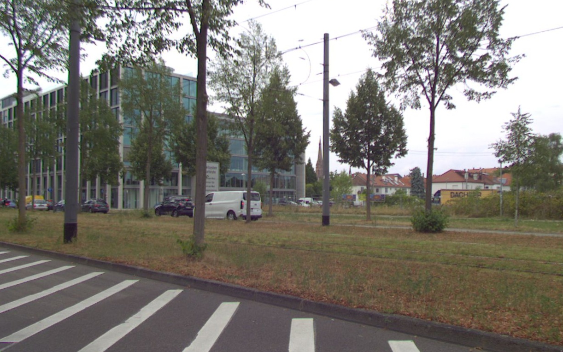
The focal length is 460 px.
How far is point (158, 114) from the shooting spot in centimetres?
3154

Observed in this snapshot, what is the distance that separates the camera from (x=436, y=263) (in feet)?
28.8

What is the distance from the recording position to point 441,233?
55.9ft

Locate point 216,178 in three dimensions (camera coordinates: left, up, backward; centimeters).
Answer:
(594, -17, -4229)

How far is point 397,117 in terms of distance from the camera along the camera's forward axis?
3229 centimetres

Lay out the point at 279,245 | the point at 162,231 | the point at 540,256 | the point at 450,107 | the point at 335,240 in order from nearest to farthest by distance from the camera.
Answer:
the point at 540,256 < the point at 279,245 < the point at 335,240 < the point at 450,107 < the point at 162,231

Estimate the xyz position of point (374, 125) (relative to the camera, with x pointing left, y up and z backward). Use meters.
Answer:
(-6.54, 3.45, -32.56)

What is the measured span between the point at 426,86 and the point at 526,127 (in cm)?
1110

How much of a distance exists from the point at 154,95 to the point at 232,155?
1853cm

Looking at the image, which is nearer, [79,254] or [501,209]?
[79,254]

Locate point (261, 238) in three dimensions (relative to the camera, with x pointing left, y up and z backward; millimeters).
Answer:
(639, -1972, -14944)

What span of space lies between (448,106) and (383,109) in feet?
48.7

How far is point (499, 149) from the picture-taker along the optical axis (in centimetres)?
2694

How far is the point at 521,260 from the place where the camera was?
9106 mm

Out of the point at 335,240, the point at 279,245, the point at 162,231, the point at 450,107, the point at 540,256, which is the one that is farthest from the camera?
the point at 162,231

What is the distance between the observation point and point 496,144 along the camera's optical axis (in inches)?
1050

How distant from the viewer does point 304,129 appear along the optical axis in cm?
3877

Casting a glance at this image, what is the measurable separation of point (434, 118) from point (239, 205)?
1334 cm

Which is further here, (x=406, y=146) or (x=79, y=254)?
(x=406, y=146)

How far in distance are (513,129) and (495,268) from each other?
2139 cm

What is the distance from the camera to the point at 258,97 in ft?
82.2

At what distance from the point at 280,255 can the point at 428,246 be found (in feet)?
13.3

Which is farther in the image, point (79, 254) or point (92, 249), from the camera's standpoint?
point (92, 249)
